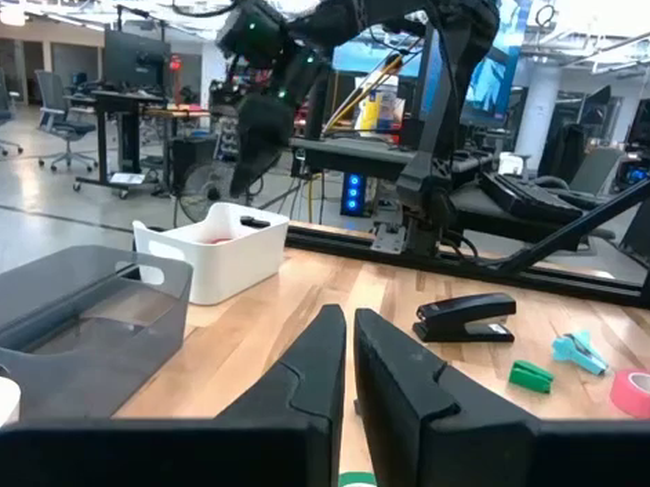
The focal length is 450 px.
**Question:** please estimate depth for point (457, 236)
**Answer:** Its depth is about 85.2 cm.

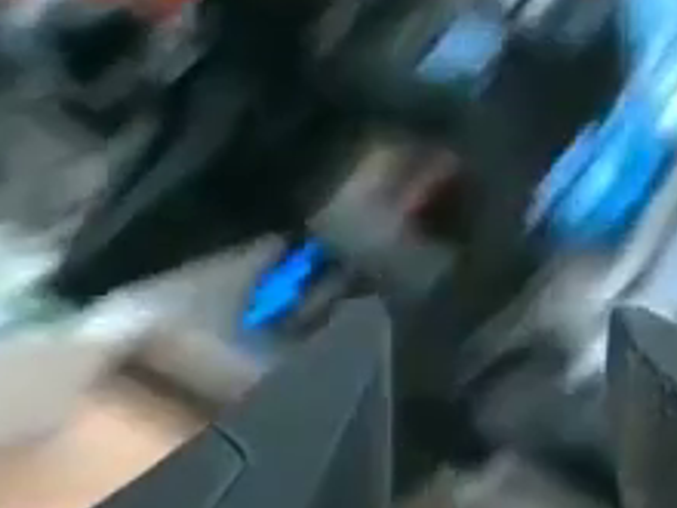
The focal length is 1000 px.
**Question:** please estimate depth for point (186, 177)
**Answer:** Its depth is about 29.7 cm.

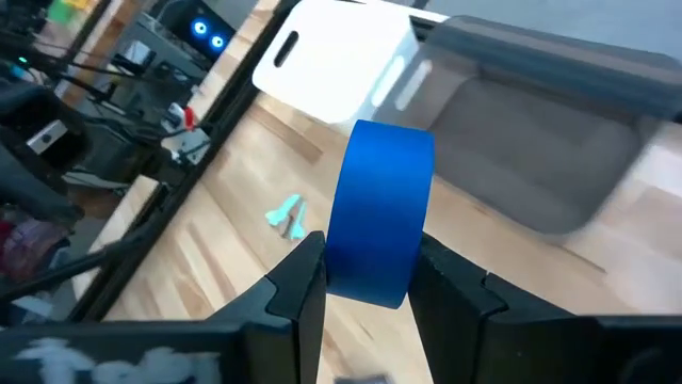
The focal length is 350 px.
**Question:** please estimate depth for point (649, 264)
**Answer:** Its depth is about 25.5 cm.

